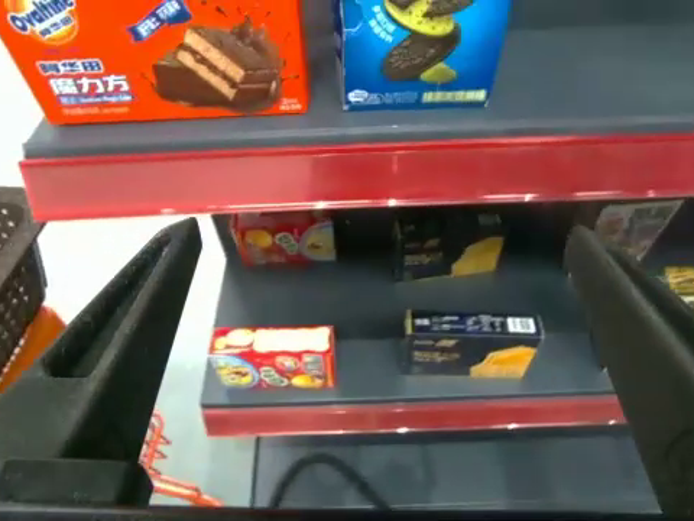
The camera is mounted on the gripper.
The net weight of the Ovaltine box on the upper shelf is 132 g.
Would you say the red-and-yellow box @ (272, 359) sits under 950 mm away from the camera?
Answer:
yep
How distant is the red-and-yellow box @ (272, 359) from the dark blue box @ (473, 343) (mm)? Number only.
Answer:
245
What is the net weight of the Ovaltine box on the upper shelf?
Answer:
The net weight of the Ovaltine box is 132 g.
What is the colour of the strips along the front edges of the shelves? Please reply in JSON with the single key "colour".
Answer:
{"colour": "red"}
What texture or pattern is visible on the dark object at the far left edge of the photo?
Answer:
It has a mesh-like pattern of small holes.
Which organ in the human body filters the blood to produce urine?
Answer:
The kidney
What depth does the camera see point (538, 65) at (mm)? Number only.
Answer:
336
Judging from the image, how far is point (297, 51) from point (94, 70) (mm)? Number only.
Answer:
120
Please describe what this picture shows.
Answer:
Two black gripper fingers extend towards shelves holding several boxes of packaged food.
